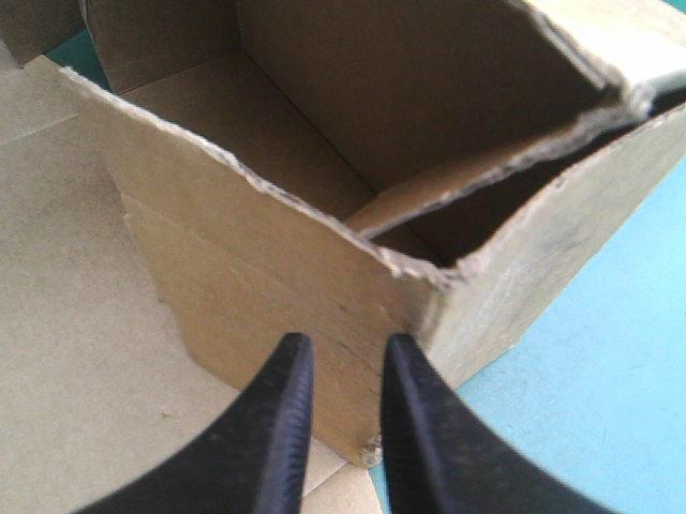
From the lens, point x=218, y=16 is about 0.337m away.
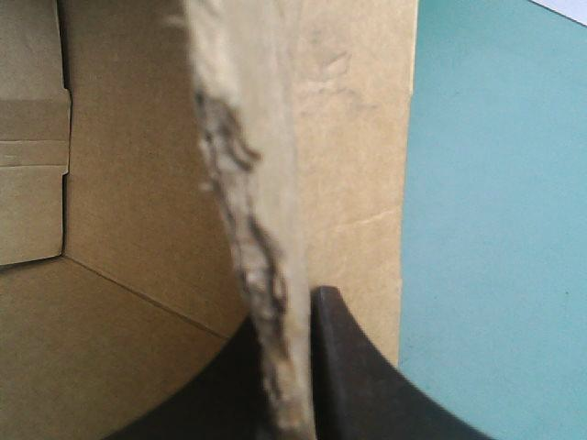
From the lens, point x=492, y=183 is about 0.364m away.
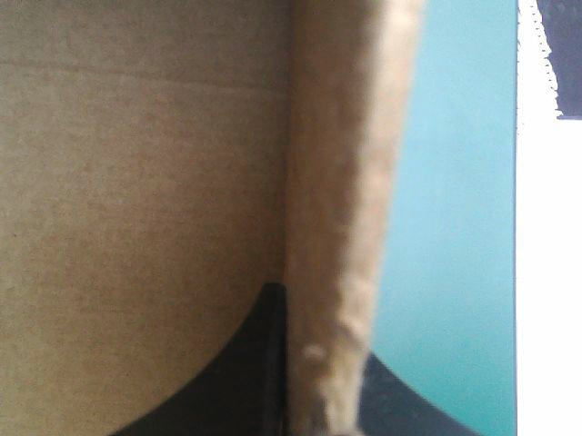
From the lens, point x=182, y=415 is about 0.063m away.
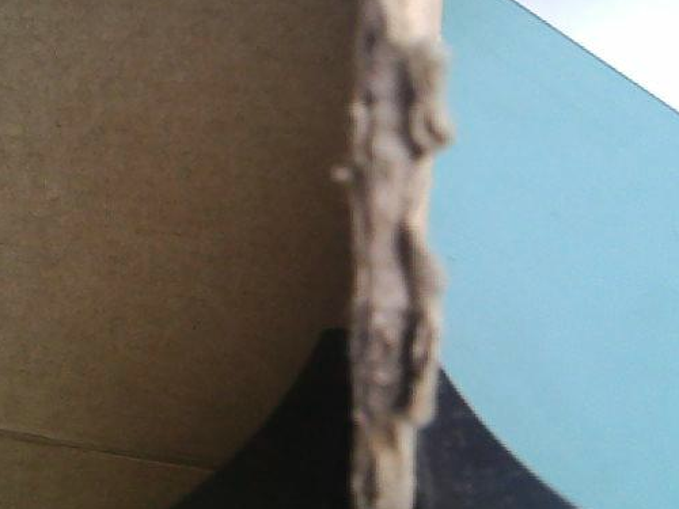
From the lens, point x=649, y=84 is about 0.540m away.
